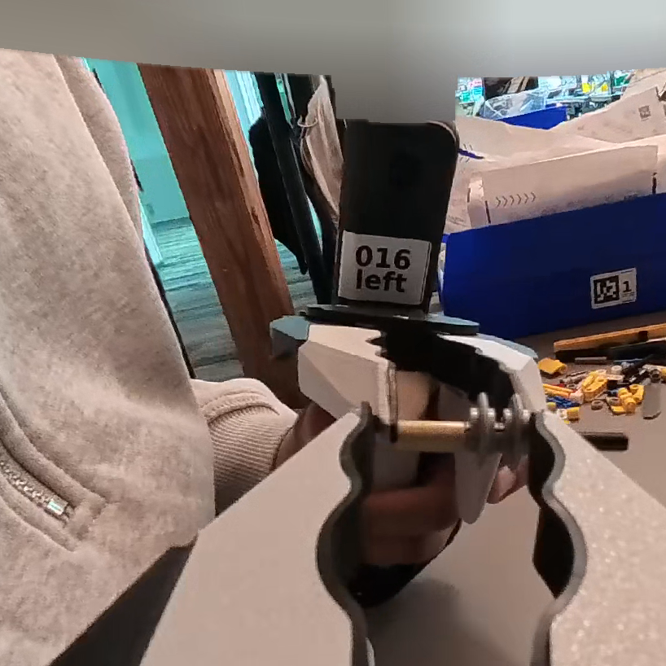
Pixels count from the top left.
Prompt: Quick sanity check: the paper-filled blue bin @ (x=603, y=257) more than 30 centimetres out from the camera? (Y/N)
Response: Y

Prompt: Check whether the distance from the camera to the point at (x=107, y=272) is below 20 centimetres. (Y/N)
Response: N

Prompt: Please tell me the depth of the point at (x=491, y=583) as seen from the camera. Measure in centimetres. No need to be exact.
Response: 28 centimetres

Prompt: I want to know how far the point at (x=625, y=280) is from the camera. Measure in centimetres. No need to be exact.
Response: 56 centimetres

Prompt: Which is the far one, the point at (x=467, y=438) or the point at (x=606, y=488)?
Response: the point at (x=467, y=438)

Prompt: depth of the point at (x=580, y=652)
Measure in centimetres. No need to be exact.
Response: 7 centimetres

Prompt: What distance is the point at (x=421, y=561) from the camera at? Measure in centimetres. No need to be exact.
Response: 26 centimetres

